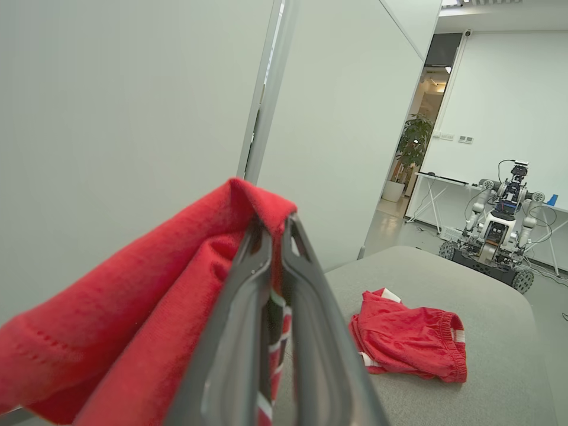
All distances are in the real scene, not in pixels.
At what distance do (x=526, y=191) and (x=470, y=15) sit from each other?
249.8 centimetres

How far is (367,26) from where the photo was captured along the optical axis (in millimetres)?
967

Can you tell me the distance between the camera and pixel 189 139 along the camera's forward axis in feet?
1.978

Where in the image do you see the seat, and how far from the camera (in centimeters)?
[484,296], 91.7 centimeters

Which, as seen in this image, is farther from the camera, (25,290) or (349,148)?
(349,148)

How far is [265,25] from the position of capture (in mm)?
640

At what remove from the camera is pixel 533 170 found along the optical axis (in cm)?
317.1

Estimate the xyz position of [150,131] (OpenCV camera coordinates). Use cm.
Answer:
(-25.5, -15.8, 53.2)

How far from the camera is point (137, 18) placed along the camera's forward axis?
0.442 metres

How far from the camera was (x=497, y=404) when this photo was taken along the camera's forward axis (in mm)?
451

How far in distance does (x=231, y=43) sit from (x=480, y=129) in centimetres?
391.1

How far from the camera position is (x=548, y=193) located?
3078 mm

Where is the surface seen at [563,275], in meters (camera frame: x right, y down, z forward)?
(2.894, 0.648, 3.026)

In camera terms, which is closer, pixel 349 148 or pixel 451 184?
pixel 349 148

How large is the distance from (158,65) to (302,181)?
0.583m

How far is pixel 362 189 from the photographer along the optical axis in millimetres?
1367

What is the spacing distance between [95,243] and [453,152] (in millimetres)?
4194
